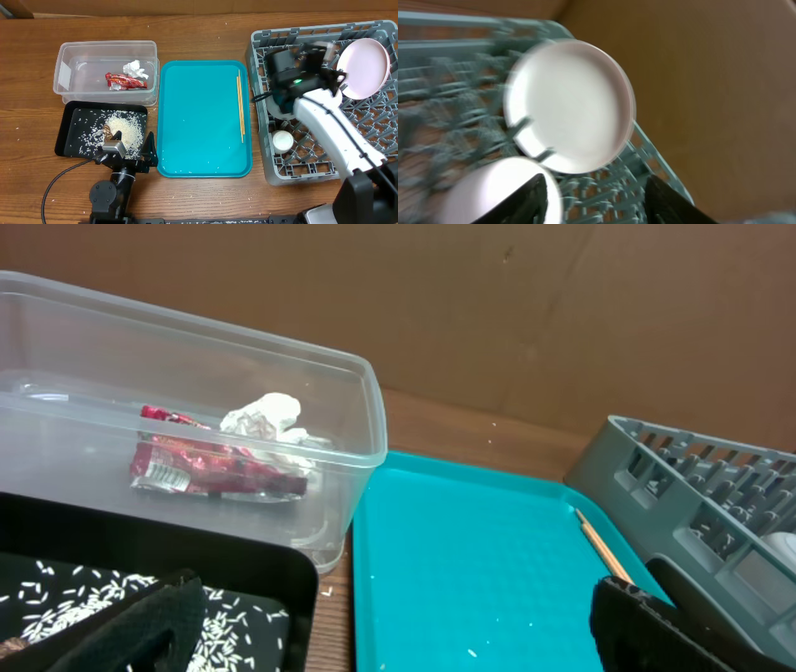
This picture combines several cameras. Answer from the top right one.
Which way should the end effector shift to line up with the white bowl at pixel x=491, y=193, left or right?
left
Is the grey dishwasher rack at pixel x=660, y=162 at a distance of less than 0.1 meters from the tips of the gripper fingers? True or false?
false
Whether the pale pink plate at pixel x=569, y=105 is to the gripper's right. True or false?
false
